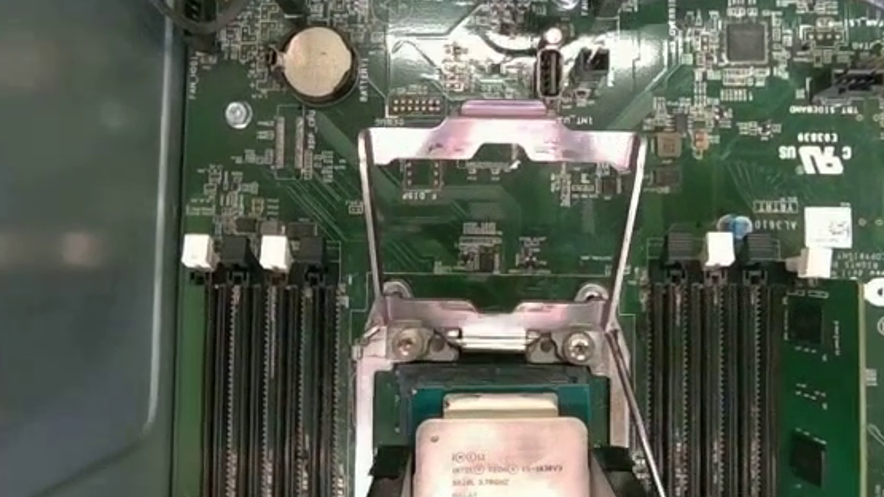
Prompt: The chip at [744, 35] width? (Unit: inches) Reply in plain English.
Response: The real-world width of the chip at [744, 35] is close to 0.4 inches.

